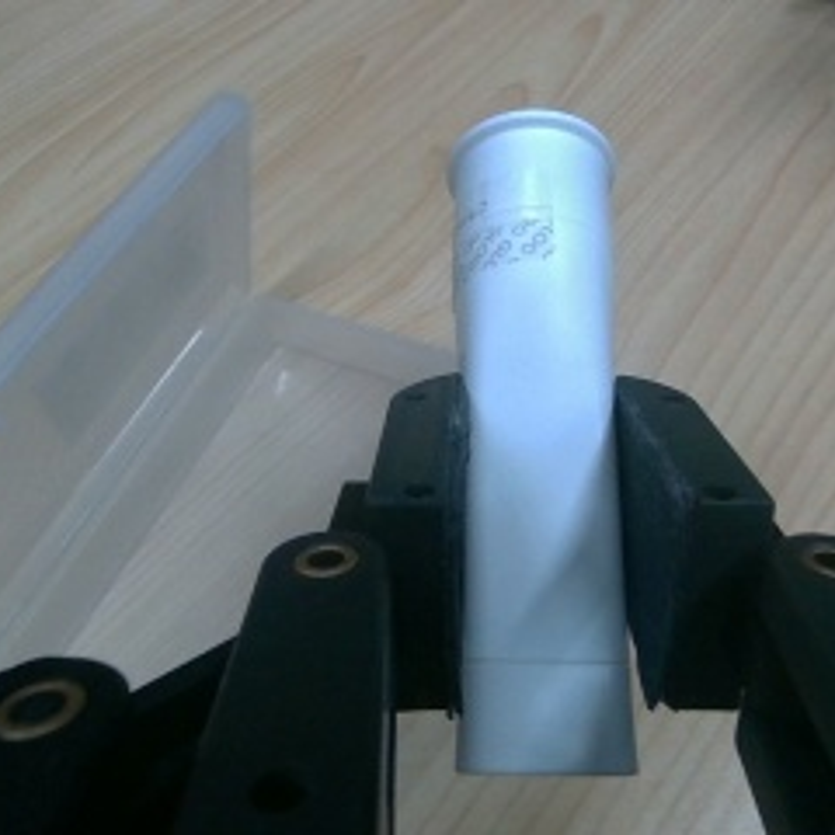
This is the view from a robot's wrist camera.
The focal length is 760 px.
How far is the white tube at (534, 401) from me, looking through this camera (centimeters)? 9.5 cm
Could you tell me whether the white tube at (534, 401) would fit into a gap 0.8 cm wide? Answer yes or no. No
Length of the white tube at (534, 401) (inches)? 3.4 in
